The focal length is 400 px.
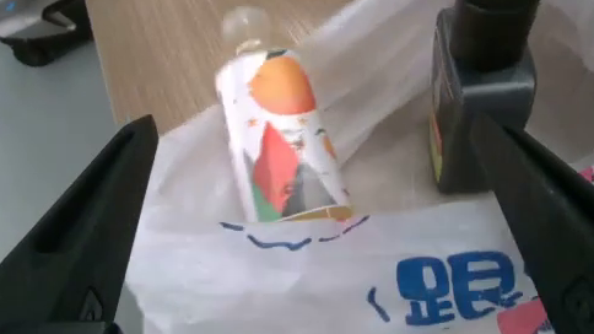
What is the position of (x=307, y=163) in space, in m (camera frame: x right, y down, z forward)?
(0.006, -0.002, 0.223)

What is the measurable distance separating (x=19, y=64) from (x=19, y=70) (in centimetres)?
3.8

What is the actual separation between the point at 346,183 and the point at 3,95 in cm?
170.5

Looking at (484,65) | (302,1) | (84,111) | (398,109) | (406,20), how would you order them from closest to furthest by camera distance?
(484,65) → (406,20) → (398,109) → (302,1) → (84,111)

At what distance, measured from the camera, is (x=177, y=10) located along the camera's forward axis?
38.9cm

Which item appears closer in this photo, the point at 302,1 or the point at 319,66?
the point at 319,66

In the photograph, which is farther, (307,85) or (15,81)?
(15,81)

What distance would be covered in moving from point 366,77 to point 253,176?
0.280ft

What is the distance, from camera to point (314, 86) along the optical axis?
0.750 feet

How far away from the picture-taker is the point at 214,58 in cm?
34.3

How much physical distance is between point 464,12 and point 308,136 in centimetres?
10.4

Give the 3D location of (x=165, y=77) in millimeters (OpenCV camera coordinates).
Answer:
(-115, -78, 342)

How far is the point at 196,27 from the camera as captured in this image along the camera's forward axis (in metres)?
0.37

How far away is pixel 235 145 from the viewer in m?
0.23

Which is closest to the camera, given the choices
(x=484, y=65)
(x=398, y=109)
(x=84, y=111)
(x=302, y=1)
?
(x=484, y=65)

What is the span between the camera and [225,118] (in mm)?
224

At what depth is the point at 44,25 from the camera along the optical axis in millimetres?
1354

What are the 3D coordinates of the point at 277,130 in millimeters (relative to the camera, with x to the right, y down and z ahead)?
(-11, -20, 224)

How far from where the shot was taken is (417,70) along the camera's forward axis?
23.1 centimetres

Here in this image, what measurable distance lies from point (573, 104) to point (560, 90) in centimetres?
1.2

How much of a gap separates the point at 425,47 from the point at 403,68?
16 mm

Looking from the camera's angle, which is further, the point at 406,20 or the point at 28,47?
the point at 28,47

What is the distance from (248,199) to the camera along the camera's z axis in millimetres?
224
